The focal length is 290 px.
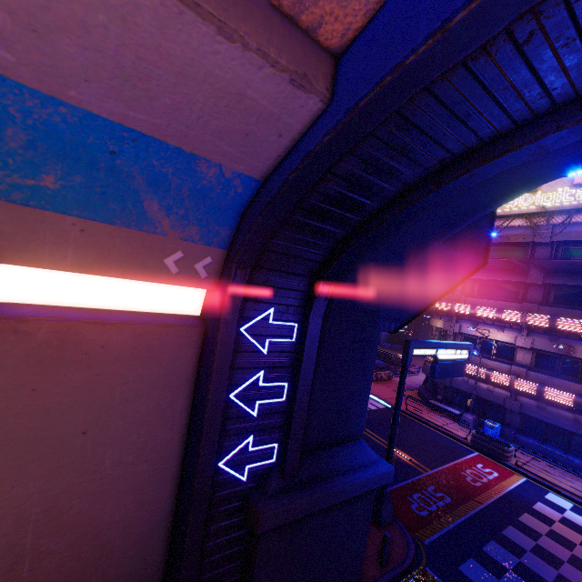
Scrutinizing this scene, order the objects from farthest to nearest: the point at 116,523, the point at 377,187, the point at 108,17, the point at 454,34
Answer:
the point at 116,523 > the point at 377,187 > the point at 108,17 > the point at 454,34

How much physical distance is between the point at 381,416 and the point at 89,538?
822 inches

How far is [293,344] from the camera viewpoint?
6.79 m

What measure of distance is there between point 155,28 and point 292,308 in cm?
506

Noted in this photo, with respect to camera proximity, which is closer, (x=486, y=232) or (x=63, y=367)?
(x=63, y=367)

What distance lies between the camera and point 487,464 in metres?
17.8

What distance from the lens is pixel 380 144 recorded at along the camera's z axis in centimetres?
391

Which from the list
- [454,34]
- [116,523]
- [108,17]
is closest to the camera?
[454,34]

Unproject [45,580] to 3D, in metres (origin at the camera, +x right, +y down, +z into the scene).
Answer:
(-4.20, 4.95, 4.97)

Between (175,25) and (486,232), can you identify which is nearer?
(175,25)

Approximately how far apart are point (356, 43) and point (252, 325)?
15.7ft

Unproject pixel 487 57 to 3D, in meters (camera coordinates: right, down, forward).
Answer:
(1.90, -2.25, 2.81)

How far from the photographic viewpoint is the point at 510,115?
11.4 ft

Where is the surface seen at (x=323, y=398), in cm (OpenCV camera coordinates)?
(84, 280, 757)

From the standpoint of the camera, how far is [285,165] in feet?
13.5

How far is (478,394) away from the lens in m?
23.2

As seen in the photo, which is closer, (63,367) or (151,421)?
(63,367)

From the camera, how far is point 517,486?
1595 centimetres

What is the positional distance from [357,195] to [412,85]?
213cm

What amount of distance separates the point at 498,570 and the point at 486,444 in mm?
10009

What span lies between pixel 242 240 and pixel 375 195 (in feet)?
7.87

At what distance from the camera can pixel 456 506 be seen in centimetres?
1347

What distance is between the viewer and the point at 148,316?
222 inches
